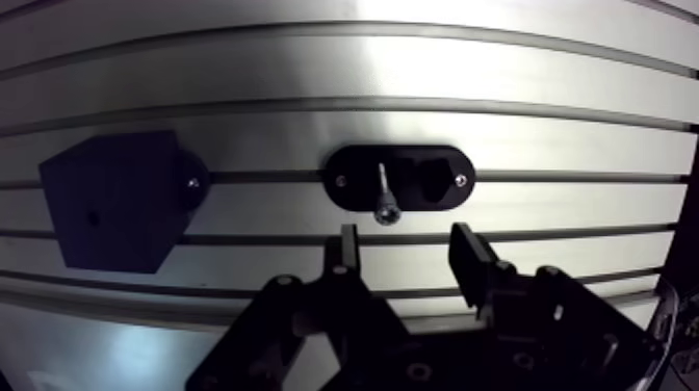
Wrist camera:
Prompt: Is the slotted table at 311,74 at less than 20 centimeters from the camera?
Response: no

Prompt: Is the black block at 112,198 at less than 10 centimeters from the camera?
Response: no

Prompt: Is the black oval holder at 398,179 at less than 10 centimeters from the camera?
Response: no

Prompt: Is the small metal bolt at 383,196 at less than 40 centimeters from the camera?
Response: yes

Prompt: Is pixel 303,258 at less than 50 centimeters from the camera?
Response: yes

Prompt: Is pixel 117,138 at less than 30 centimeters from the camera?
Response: yes

